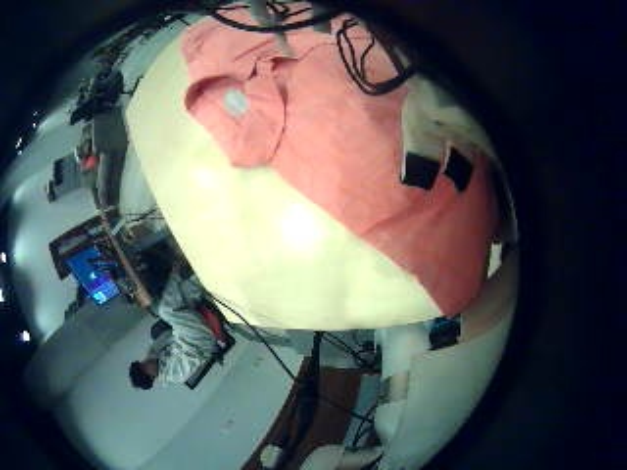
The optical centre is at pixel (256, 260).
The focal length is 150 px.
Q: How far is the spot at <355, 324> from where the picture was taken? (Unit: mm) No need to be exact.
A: 203 mm.
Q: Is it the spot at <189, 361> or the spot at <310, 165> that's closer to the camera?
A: The spot at <310, 165>.
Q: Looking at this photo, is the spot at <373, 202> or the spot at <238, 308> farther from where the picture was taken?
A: The spot at <238, 308>.
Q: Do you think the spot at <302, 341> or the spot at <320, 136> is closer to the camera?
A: The spot at <320, 136>.
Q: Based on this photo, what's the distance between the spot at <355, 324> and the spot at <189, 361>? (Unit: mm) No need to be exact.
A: 1161 mm.
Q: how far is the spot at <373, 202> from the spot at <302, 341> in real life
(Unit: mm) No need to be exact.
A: 590 mm.
